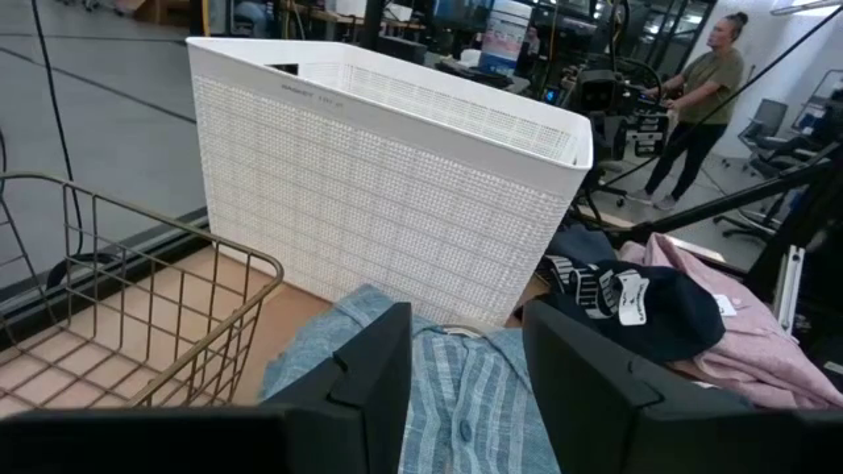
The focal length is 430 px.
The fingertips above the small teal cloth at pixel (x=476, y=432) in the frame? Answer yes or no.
Yes.
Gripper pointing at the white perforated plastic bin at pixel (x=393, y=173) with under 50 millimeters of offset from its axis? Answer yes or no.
Yes
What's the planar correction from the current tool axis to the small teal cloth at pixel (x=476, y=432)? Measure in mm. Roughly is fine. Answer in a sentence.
It's 21 millimeters right and 144 millimeters down.
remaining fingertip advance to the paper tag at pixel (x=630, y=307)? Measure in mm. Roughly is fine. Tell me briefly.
339 millimeters more.
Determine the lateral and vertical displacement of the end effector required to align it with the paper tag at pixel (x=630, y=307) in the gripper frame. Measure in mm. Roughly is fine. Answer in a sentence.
Go 225 millimeters right and 183 millimeters down.
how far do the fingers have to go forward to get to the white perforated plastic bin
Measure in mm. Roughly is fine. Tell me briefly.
Approx. 251 millimeters.
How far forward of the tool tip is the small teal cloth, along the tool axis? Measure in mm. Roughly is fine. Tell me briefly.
Close to 110 millimeters.
